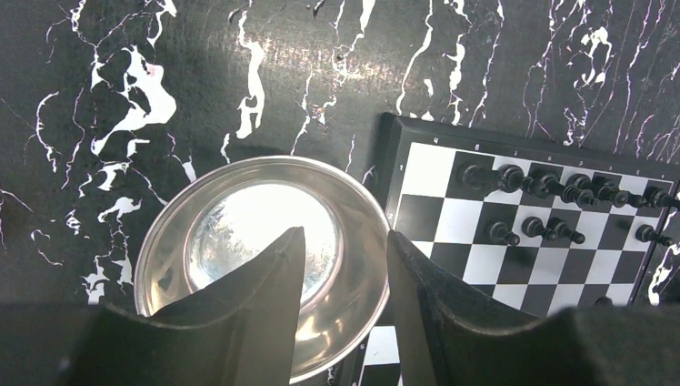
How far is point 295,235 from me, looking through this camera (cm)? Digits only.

13.4

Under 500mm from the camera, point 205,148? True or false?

true

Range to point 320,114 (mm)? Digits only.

236

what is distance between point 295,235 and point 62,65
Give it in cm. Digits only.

15.3

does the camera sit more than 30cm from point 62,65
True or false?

false

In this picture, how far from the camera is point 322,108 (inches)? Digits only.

9.3

